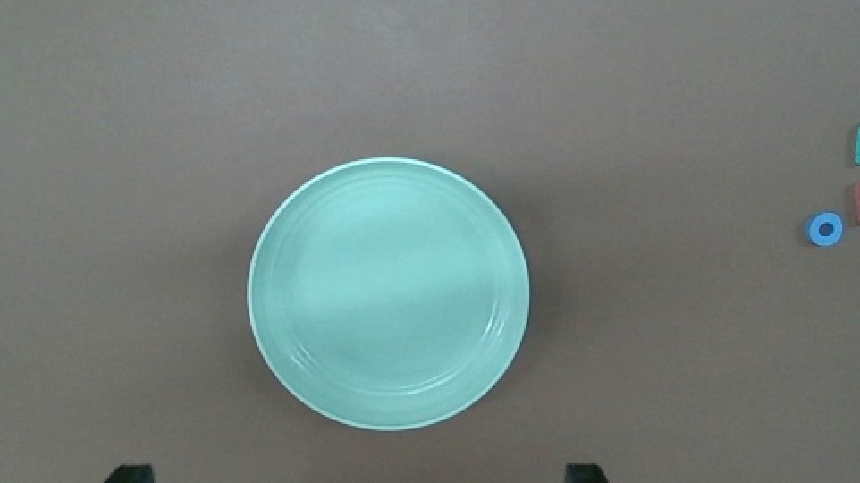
how much distance between gripper fingers and the green plate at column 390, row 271
Answer: 342 millimetres
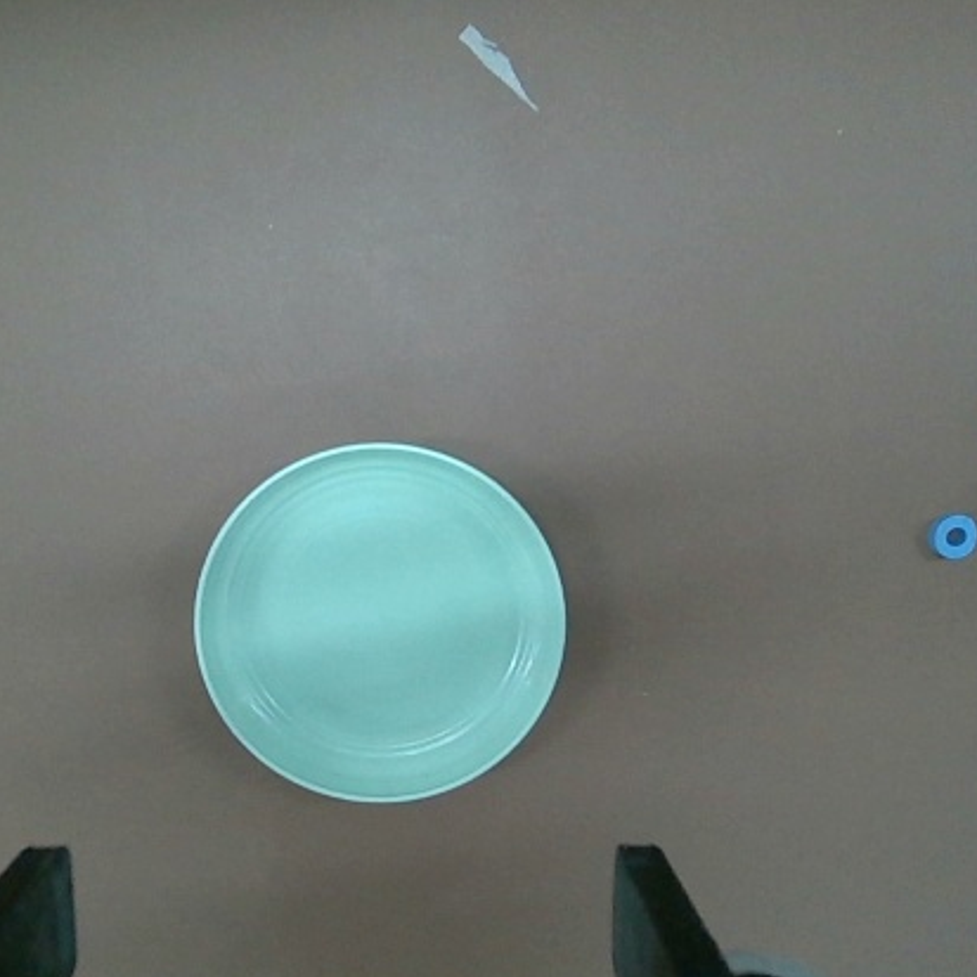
how much distance between gripper fingers and the green plate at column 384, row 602
Answer: 345 millimetres
